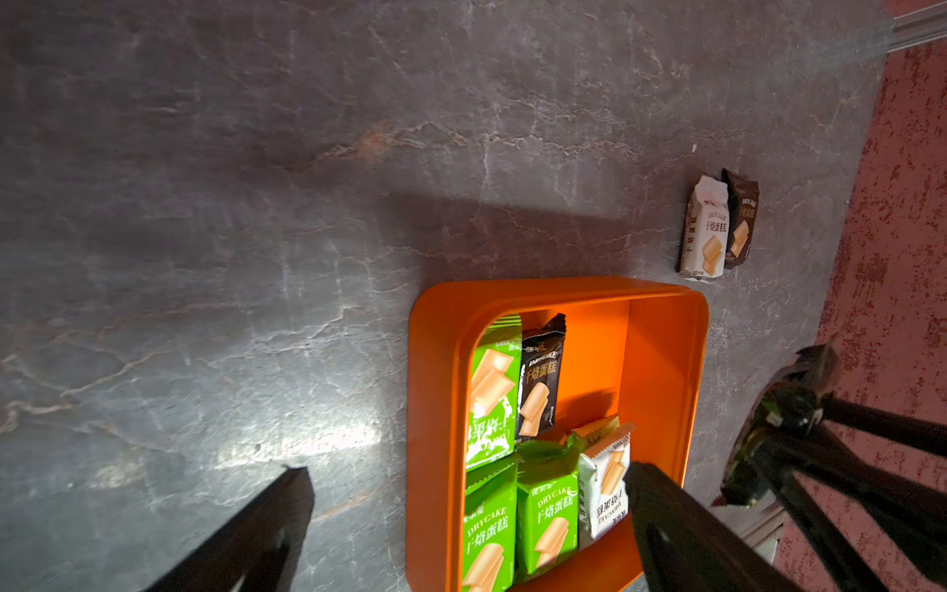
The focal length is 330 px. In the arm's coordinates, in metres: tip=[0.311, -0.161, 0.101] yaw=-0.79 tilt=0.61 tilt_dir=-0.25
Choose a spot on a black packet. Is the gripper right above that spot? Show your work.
Black packet: at (741, 188)
Spot straight below the gripper: (379, 370)
Error right in the picture ≈ 0.345 m
Error up in the picture ≈ 0.104 m
Picture right, in the arm's axes = (cos(yaw), sin(yaw)) = (cos(-0.79), sin(-0.79)) = (0.704, -0.710)
Picture up, in the arm's axes = (-sin(yaw), cos(yaw)) = (0.710, 0.704)
Move = error right × picture right + error up × picture up = 0.345 × (0.704, -0.710) + 0.104 × (0.710, 0.704) = (0.317, -0.172) m
Goal = tip + move = (0.311, -0.161) + (0.317, -0.172) = (0.628, -0.333) m
Length of the move = √(0.317² + (-0.172)²) = 0.361 m
Lined up (within 0.02 m)? 0.361 ≥ 0.02, so no
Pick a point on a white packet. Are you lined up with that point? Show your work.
White packet: at (708, 214)
Spot straight below the gripper: (379, 370)
Error right in the picture ≈ 0.282 m
Error up in the picture ≈ 0.079 m
Picture right, in the arm's axes = (cos(yaw), sin(yaw)) = (cos(-0.79), sin(-0.79)) = (0.704, -0.710)
Picture up, in the arm's axes = (-sin(yaw), cos(yaw)) = (0.710, 0.704)
Move = error right × picture right + error up × picture up = 0.282 × (0.704, -0.710) + 0.079 × (0.710, 0.704) = (0.255, -0.145) m
Goal = tip + move = (0.311, -0.161) + (0.255, -0.145) = (0.566, -0.306) m
Length of the move = √(0.255² + (-0.145)²) = 0.293 m
Lined up (within 0.02 m)? 0.293 ≥ 0.02, so no
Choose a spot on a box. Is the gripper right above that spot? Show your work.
Box: at (633, 360)
Spot straight below the gripper: (379, 370)
Error right in the picture ≈ 0.202 m
Error up in the picture ≈ -0.030 m (as if seen from straight overhead; perspective puts the point's pixel above the landing spot)
Picture right, in the arm's axes = (cos(yaw), sin(yaw)) = (cos(-0.79), sin(-0.79)) = (0.704, -0.710)
Picture up, in the arm's axes = (-sin(yaw), cos(yaw)) = (0.710, 0.704)
Move = error right × picture right + error up × picture up = 0.202 × (0.704, -0.710) + (-0.030) × (0.710, 0.704) = (0.121, -0.165) m
Goal = tip + move = (0.311, -0.161) + (0.121, -0.165) = (0.432, -0.326) m
Length of the move = √(0.121² + (-0.165)²) = 0.205 m
Lined up (within 0.02 m)? 0.205 ≥ 0.02, so no
